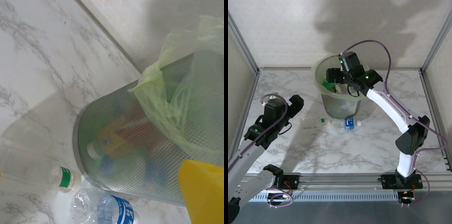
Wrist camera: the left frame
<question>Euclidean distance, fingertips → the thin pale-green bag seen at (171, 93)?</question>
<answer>167 millimeters.</answer>
